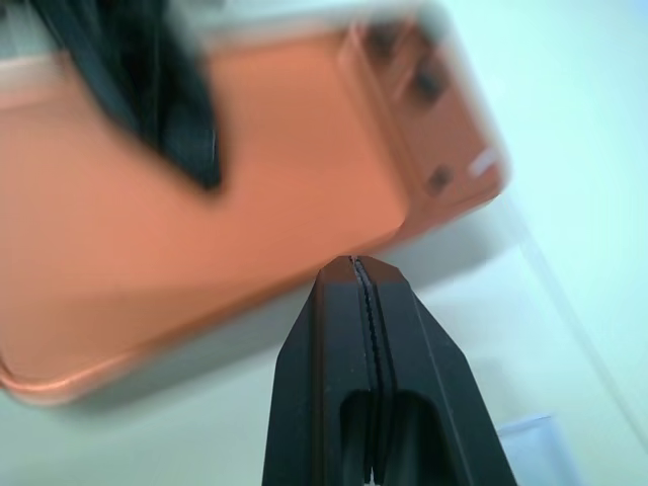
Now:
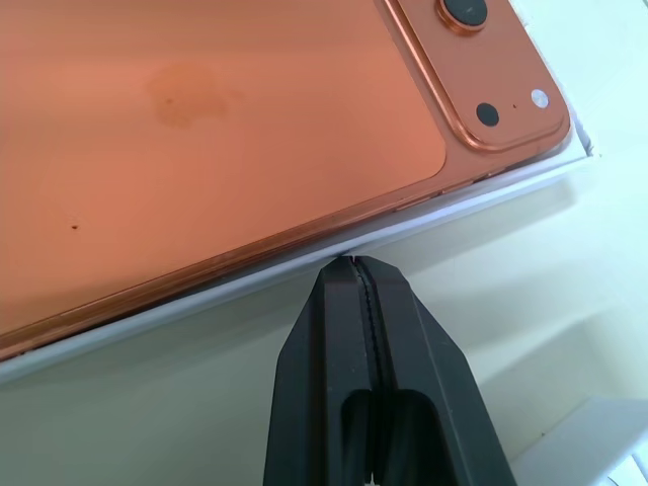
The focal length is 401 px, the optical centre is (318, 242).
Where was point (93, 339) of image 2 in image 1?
moved
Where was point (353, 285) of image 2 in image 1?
on the gripper
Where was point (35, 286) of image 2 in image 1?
moved
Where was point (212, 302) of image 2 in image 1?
moved
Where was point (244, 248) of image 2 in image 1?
moved
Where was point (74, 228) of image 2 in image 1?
moved
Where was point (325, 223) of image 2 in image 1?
moved
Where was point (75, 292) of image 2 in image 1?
moved
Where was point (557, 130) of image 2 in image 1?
moved
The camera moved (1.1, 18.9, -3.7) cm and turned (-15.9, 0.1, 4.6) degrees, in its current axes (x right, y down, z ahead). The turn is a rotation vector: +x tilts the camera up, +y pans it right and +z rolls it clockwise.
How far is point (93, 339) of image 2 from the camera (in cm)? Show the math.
In image 1: it moved, so can't triangulate
Depth by eye ≈ 7.7 cm
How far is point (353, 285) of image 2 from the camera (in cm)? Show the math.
In image 1: it moves with the camera, so can't triangulate
Depth by eye ≈ 7.6 cm
